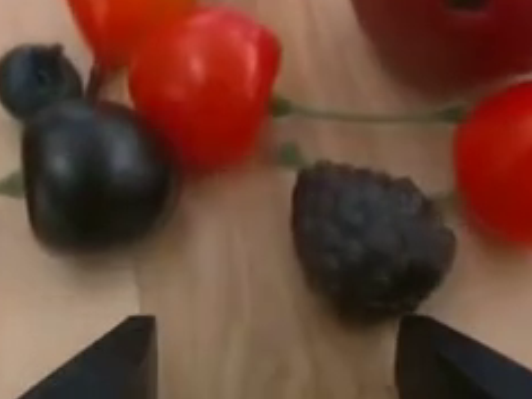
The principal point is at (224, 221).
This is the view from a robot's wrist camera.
### Hey, could you tell me where the dark berry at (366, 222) sits relative to the gripper camera? Give me x, y, z in inches, with the axes defined as x right, y down, z forward.
(0.8, 0.0, 4.2)

